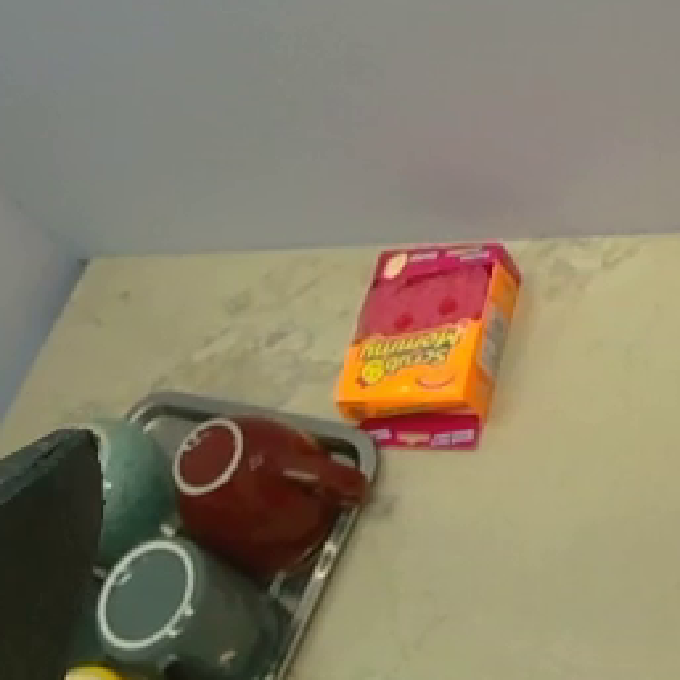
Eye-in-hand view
Query: To bring the dark mug at column 265, row 493 over to the small grey ceramic mug at column 178, row 609, does the robot need to move it down or up in the image?
A: up B: down
Result: B
Query: Given a maximum jaw aperture of 3.4cm, is the small grey ceramic mug at column 178, row 609 narrow enough to be grasped between the jaws?
A: Yes B: No
Result: B
